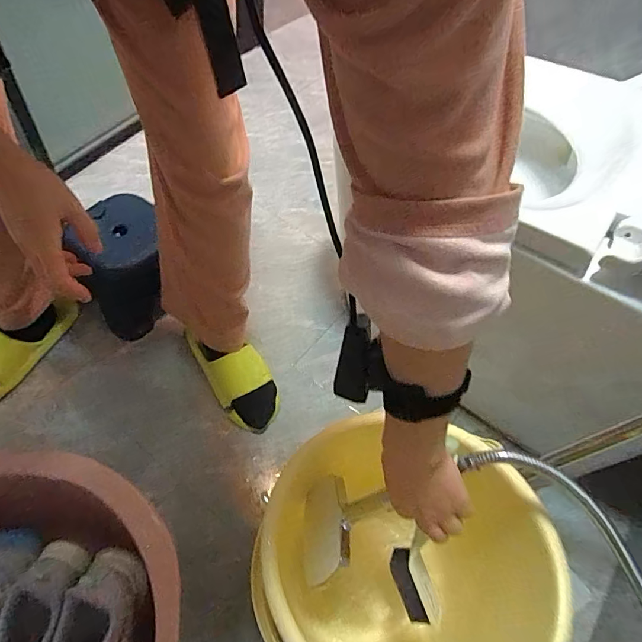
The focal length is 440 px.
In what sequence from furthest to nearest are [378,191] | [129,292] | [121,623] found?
[129,292]
[121,623]
[378,191]

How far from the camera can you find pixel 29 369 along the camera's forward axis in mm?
810

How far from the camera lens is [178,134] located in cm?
50.4

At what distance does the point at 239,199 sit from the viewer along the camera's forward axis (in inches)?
23.41

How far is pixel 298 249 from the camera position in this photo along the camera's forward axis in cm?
106.7

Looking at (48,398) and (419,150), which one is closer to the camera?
(419,150)

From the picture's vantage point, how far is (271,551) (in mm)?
431

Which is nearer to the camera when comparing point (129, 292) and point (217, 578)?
point (217, 578)

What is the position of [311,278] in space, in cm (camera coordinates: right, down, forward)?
(-2.6, -9.4, 101.8)

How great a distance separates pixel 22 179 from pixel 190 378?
51.9 centimetres

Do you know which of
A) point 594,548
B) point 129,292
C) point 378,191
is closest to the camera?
point 378,191

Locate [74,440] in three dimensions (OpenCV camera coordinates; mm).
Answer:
(-433, 209, 725)

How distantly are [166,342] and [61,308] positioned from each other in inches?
8.65

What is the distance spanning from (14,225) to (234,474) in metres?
0.51

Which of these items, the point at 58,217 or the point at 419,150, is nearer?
the point at 419,150

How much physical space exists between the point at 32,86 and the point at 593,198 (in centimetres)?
121.8

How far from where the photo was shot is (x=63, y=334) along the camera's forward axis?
2.809 ft

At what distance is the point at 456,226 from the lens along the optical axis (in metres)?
0.23

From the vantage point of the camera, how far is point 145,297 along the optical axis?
2.981 feet

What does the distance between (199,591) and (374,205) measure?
2.143 ft

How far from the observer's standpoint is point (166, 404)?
80.7cm

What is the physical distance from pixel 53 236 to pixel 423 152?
1.191 ft

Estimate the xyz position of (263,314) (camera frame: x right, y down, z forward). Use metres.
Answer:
(-0.125, -0.011, 0.945)
